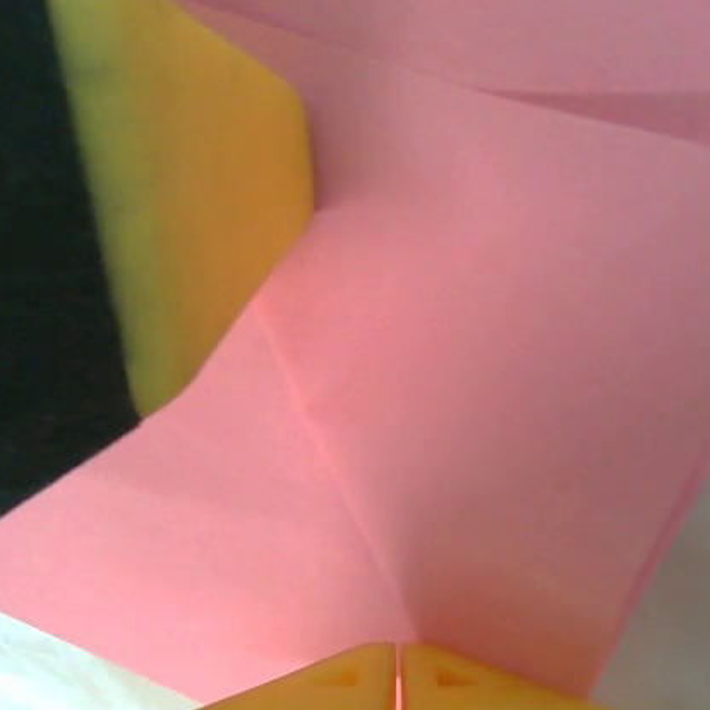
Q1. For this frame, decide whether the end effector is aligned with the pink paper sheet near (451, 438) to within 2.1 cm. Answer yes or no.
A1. no

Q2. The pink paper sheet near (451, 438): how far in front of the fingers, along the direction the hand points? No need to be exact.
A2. 0.01 m

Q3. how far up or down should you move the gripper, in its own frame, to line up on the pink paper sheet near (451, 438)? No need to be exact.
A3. up by 0.03 m

